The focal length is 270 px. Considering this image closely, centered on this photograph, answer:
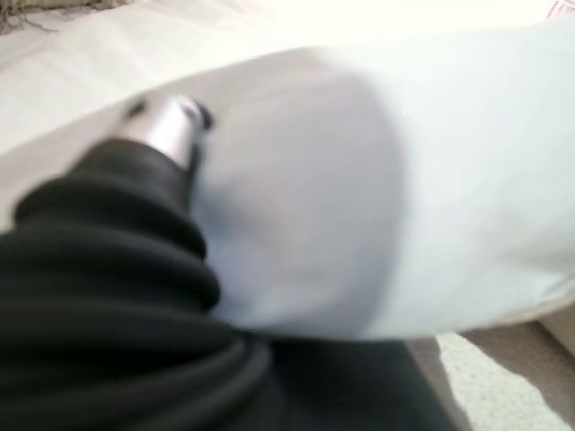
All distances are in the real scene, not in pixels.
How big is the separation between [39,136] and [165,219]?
0.706 feet

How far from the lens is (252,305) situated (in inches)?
2.42

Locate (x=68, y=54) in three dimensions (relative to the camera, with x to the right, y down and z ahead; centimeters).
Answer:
(-19.9, -16.7, 27.1)

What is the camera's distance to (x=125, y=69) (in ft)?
0.86

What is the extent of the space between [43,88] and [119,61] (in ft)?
0.24

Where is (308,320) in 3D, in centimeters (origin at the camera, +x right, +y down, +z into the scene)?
(1.0, 2.3, 6.1)

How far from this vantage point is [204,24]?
351 millimetres

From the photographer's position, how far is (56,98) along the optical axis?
22.6 centimetres

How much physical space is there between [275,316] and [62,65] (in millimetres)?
326

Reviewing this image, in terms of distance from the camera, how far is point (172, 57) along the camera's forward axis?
0.29 meters

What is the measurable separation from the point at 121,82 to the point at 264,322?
27.1cm

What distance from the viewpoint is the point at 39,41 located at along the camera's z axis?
52.1 centimetres

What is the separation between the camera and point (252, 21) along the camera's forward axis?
0.37 meters

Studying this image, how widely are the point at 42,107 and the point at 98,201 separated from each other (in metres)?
0.24

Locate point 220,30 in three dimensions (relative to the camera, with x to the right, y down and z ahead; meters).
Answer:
(-0.056, -0.242, 0.345)

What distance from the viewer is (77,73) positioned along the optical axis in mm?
251

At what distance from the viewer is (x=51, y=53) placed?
0.27 m
